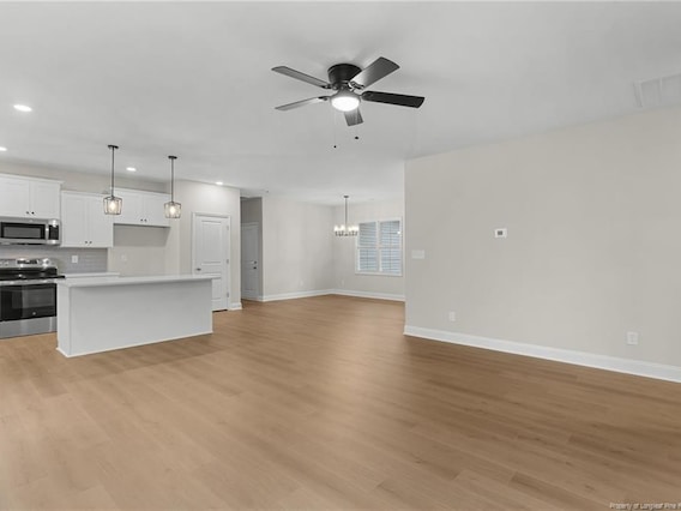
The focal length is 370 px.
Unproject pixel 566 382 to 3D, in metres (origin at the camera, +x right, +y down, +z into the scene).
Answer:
(2.23, 1.25, 3.53)

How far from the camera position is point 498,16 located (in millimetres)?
2231

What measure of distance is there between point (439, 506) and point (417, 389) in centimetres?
159

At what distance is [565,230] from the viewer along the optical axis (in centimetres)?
420

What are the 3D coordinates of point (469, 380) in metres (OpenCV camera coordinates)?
(1.29, 1.25, 3.60)

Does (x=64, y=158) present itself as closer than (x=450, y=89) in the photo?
No

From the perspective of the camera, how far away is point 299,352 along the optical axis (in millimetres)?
4760

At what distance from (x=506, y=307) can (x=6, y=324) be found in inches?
280

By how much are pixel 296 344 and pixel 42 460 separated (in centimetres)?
306

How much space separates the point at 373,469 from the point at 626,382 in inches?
116

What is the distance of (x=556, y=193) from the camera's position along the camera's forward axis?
4262 millimetres

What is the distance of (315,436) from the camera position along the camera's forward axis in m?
2.55

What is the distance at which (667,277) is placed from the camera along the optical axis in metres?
3.55

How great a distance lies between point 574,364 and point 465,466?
8.89 feet

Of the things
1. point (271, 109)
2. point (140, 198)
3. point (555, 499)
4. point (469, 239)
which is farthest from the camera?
point (140, 198)

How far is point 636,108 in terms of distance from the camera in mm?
3590

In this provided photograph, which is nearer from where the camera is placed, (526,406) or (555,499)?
(555,499)

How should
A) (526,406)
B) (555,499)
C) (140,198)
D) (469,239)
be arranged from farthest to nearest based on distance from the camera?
(140,198), (469,239), (526,406), (555,499)

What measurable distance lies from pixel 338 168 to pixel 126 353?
4.18 meters

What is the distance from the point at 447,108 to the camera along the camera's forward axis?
369 cm

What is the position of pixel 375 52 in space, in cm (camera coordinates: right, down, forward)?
(26, -147, 264)

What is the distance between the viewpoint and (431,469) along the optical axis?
7.01 feet

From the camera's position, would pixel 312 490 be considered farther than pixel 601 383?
No
